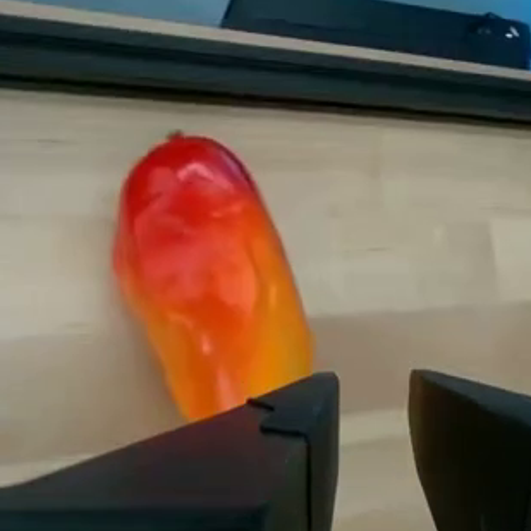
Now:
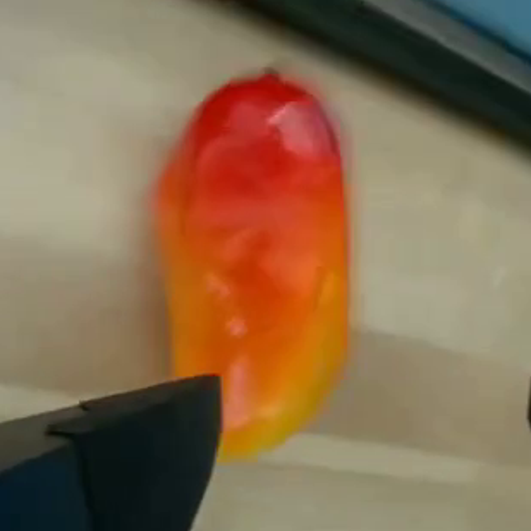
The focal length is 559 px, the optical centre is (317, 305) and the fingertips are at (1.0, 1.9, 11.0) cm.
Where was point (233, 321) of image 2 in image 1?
[202, 344]
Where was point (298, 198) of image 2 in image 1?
[221, 231]
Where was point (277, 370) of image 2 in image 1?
[251, 371]
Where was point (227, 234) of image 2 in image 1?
[174, 279]
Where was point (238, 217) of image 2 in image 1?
[177, 263]
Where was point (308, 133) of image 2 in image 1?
[216, 174]
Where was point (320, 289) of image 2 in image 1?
[266, 296]
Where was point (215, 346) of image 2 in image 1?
[197, 369]
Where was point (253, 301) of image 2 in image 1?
[213, 324]
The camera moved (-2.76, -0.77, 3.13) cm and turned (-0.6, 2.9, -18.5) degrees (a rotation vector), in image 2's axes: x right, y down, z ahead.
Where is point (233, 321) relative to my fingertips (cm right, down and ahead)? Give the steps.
Same point in image 1: (202, 344)
Lens distortion: small
Corrected for the turn = (202, 344) rotated by (0.6, -2.9, 18.5) degrees = (167, 295)
Shift in x = 167 − 233 = -66 px
Pixels from centre = 167 − 317 = -150 px
Depth = (focal length × move right − pixels from centre × move ahead) ÷ shift = (559 × (-2.76) − (-150) × 3.13) ÷ (-66) = (-1542.84 − (-469.5)) ÷ (-66) = -1073.34 ÷ (-66) = 16.3 cm
Right of the camera = (x − centre x) × depth ÷ focal length = (233 − 317) × 16.3 ÷ 559 = -2.4 cm
Down from the camera = (y − centre y) × depth ÷ focal length = (321 − 305) × 16.3 ÷ 559 = 0.5 cm
From the fingertips = (right, down, depth) − fingertips = (-2.4, 0.5, 16.3) − (1.0, 1.9, 11.0) = (-3.4, -1.4, 5.3) cm
Between the fingers? no
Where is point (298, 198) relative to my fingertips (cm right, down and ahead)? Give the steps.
Same point in image 1: (221, 231)
Lens distortion: small
Corrected for the turn = (221, 231) rotated by (0.6, -2.9, 18.5) degrees = (222, 193)
Shift in x = 222 − 298 = -76 px
Pixels from centre = 222 − 317 = -95 px
Depth = (focal length × move right − pixels from centre × move ahead) ÷ shift = (559 × (-2.76) − (-95) × 3.13) ÷ (-76) = (-1542.84 − (-297.35)) ÷ (-76) = -1245.49 ÷ (-76) = 16.4 cm
Right of the camera = (x − centre x) × depth ÷ focal length = (298 − 317) × 16.4 ÷ 559 = -0.6 cm
Down from the camera = (y − centre y) × depth ÷ focal length = (198 − 305) × 16.4 ÷ 559 = -3.1 cm
From the fingertips = (right, down, depth) − fingertips = (-0.6, -3.1, 16.4) − (1.0, 1.9, 11.0) = (-1.6, -5.0, 5.4) cm
Between the fingers? no
